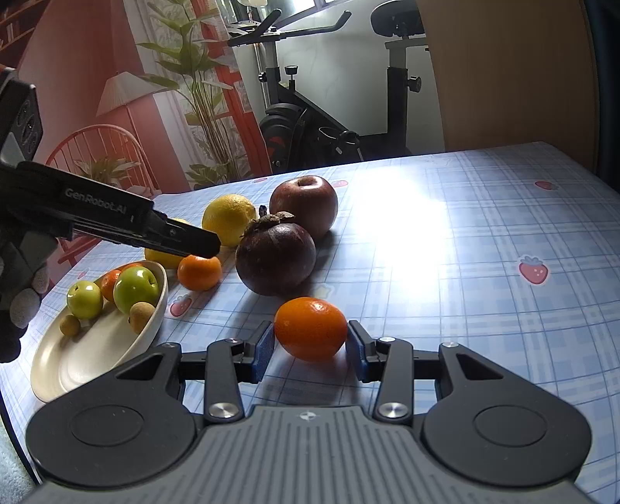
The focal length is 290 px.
Q: Is the surface at [96, 84] more in the foreground than the surface at [373, 283]? True or false?
A: False
Q: Which one is deeper in the image, the surface at [533, 278] or the surface at [249, 110]?
A: The surface at [249, 110]
Q: how much behind the surface at [326, 280] is the surface at [244, 217]
In cm, please.
A: 6.4 centimeters
